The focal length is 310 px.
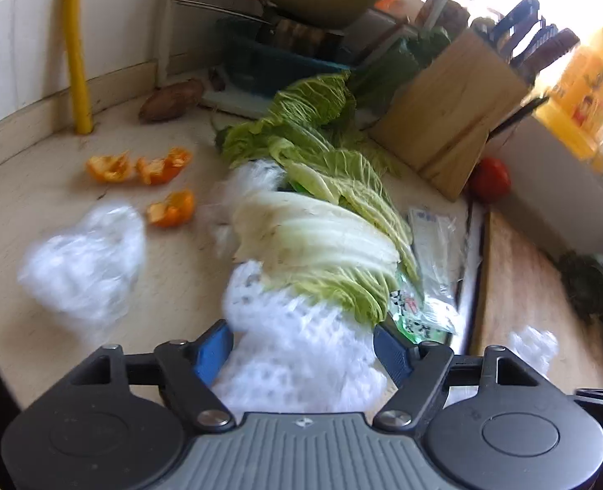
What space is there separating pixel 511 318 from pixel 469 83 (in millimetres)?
284

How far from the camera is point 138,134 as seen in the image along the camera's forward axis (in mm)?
282

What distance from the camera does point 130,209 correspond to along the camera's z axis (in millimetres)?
188

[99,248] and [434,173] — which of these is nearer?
[99,248]

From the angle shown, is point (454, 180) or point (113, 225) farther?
point (454, 180)

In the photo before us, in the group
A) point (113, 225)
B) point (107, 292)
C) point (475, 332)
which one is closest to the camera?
point (107, 292)

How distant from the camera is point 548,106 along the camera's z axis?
0.340m

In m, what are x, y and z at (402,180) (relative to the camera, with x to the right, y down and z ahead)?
(0.133, -0.085, 0.390)

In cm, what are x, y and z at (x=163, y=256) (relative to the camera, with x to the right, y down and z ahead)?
(-9.9, 0.8, 20.7)

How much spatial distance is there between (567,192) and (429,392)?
52.5cm

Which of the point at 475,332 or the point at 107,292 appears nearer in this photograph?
the point at 107,292

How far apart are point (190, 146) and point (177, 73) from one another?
0.548 feet

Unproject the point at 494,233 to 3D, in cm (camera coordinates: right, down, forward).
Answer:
(25.6, -1.7, 35.6)

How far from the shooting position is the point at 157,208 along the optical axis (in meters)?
0.222

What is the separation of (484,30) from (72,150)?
50.0cm

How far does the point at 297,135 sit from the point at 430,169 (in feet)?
0.751

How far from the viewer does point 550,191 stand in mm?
389

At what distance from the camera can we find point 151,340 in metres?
0.168

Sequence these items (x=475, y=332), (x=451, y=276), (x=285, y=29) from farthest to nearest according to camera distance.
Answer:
(x=285, y=29) → (x=451, y=276) → (x=475, y=332)

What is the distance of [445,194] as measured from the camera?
16.02 inches

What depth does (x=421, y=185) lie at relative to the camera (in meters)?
0.400

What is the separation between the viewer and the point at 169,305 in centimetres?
18.7

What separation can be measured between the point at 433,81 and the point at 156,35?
0.361 metres
